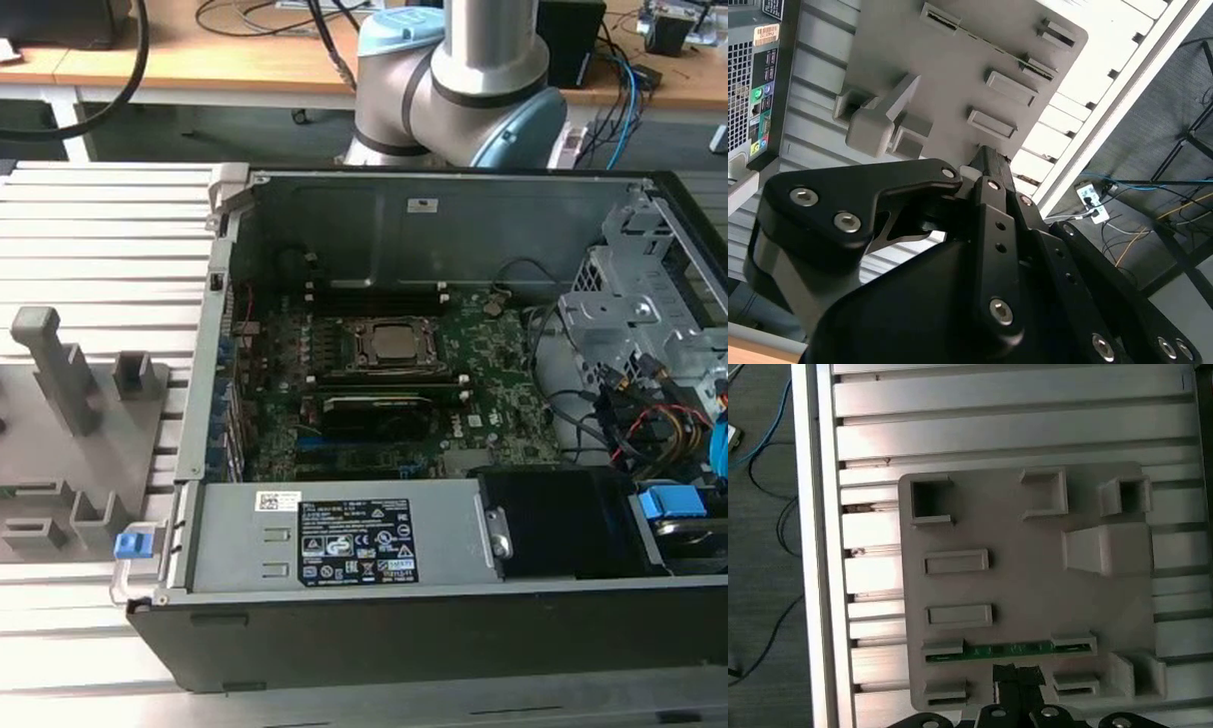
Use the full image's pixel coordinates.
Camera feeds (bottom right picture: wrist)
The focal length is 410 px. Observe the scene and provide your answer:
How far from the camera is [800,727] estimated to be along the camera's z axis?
1.216 metres

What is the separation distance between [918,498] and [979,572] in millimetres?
82

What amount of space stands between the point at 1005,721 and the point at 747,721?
4.489 feet

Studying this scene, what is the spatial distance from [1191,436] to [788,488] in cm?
113.1

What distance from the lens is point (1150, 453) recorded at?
0.362 metres

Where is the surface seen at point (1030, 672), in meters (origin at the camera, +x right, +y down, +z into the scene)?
(0.023, 0.047, 0.155)

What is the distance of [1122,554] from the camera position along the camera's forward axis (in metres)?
0.220

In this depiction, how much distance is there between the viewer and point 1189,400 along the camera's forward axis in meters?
0.362

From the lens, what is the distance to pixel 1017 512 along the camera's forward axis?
0.358 metres

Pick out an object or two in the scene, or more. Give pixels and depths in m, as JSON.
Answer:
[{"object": "grey fixture plate", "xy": [1003, 528], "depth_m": 0.359}]

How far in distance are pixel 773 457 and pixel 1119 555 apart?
48.22 inches

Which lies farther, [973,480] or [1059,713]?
[973,480]

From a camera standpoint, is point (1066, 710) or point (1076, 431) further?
point (1076, 431)

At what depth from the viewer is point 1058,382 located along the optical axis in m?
0.364

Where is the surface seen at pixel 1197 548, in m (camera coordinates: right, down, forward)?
(0.207, 0.002, 0.361)

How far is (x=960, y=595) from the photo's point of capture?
359 millimetres

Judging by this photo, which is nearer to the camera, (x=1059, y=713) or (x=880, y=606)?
(x=1059, y=713)

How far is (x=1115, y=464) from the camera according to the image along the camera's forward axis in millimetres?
357
